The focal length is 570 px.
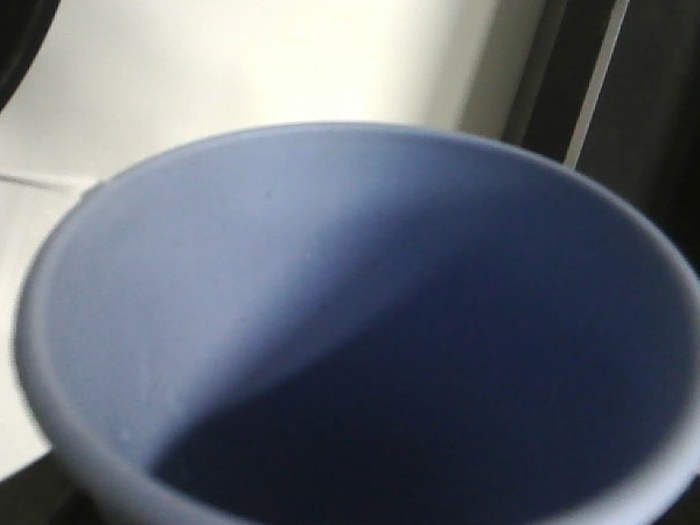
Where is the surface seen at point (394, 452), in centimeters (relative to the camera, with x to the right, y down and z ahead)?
(1.0, 4.1, 12.6)

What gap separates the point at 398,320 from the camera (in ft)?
0.38

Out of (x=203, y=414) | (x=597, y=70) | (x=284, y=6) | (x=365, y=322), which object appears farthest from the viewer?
(x=284, y=6)

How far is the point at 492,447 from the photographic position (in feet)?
0.28

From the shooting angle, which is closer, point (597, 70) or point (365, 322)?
point (365, 322)

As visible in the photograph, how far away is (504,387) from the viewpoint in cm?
10.5

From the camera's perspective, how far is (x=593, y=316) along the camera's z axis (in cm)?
8.6

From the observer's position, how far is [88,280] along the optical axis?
0.264 ft

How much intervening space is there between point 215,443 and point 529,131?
246 millimetres

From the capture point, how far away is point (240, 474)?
0.10m

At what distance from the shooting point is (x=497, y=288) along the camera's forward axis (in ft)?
0.34

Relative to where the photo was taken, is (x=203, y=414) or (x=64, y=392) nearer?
(x=64, y=392)

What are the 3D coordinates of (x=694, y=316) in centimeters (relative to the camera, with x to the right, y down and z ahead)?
(4.2, 0.7, 7.0)

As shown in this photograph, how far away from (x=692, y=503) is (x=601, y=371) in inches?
0.81

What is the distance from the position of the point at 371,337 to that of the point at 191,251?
0.04m

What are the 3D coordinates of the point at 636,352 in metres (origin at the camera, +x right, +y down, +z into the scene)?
(0.038, 0.012, 0.076)

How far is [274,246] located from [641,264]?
6.3 centimetres

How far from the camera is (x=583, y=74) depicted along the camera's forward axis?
0.28 m

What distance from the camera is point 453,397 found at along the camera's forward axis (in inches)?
4.29

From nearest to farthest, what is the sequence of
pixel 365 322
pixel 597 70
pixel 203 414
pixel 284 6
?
pixel 203 414 → pixel 365 322 → pixel 597 70 → pixel 284 6
